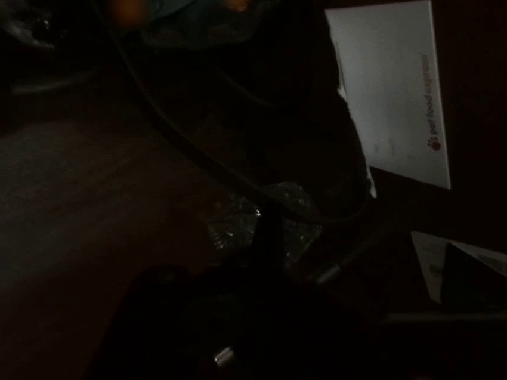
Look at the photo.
Operator: Give an estimate of the overall length of the paper @ (382, 34).
1. 0.21 m
2. 0.09 m
3. 0.14 m
4. 0.32 m
Robot: 2.
Operator: Camera distance of the paper @ (382, 34)?
1. 0.35 m
2. 0.58 m
3. 0.12 m
4. 0.21 m
Robot: 4.
